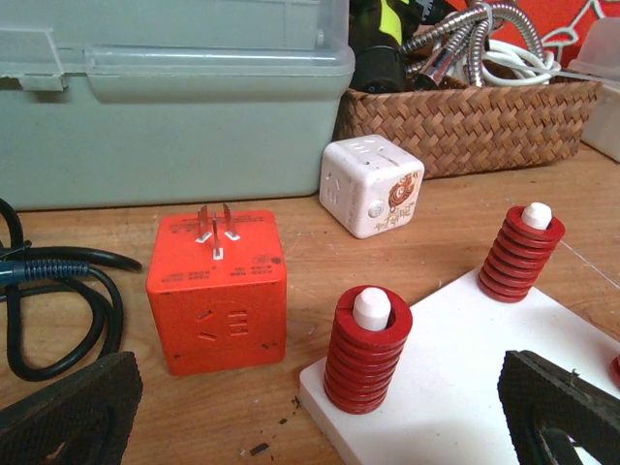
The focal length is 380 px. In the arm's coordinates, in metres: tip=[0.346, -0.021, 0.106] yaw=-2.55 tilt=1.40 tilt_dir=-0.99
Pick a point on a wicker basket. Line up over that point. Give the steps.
Wicker basket: pixel (470, 130)
Spot straight below the gripper: below the picture
Gap right in the picture ≈ 0.136 m
Gap up in the picture ≈ 0.272 m
Picture right, in the arm's axes = (cos(yaw), sin(yaw)) = (cos(-2.55), sin(-2.55)) = (-0.830, -0.558)
Picture up, in the arm's axes = (-sin(yaw), cos(yaw)) = (0.558, -0.830)
Move = gap right × picture right + gap up × picture up = 0.136 × (-0.830, -0.558) + 0.272 × (0.558, -0.830) = (0.039, -0.302) m
New position = tip + move = (0.346, -0.021) + (0.039, -0.302) = (0.385, -0.323) m
Distance to move = √(0.039² + (-0.302)²) = 0.305 m
Lined up to begin with (within 0.02 m)? 0.305 ≥ 0.02, so no
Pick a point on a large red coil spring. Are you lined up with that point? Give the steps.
Large red coil spring: pixel (362, 356)
Spot straight below the gripper: below the picture
Gap right in the picture ≈ 0.018 m
Gap up in the picture ≈ 0.030 m
Picture right, in the arm's axes = (cos(yaw), sin(yaw)) = (cos(-2.55), sin(-2.55)) = (-0.830, -0.558)
Picture up, in the arm's axes = (-sin(yaw), cos(yaw)) = (0.558, -0.830)
Move = gap right × picture right + gap up × picture up = 0.018 × (-0.830, -0.558) + 0.030 × (0.558, -0.830) = (0.002, -0.035) m
New position = tip + move = (0.346, -0.021) + (0.002, -0.035) = (0.348, -0.056) m
Distance to move = √(0.002² + (-0.035)²) = 0.035 m
Lined up (within 0.02 m)? 0.035 ≥ 0.02, so no
